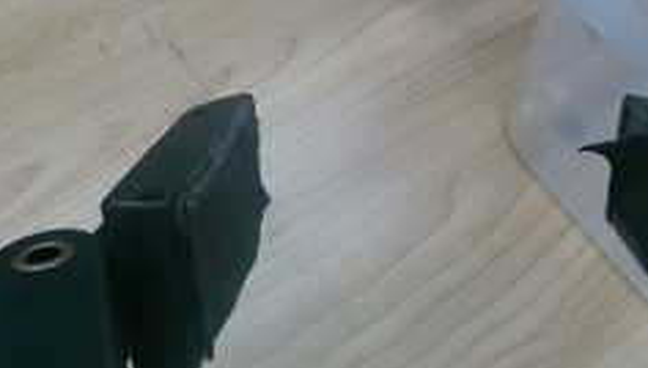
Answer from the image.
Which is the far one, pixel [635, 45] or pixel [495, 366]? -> Pixel [495, 366]
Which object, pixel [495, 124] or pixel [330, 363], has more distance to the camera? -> Pixel [495, 124]
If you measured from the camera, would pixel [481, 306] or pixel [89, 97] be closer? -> Pixel [481, 306]
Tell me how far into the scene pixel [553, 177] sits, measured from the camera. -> Around 22.4 cm
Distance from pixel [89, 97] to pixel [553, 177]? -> Around 19.5 cm
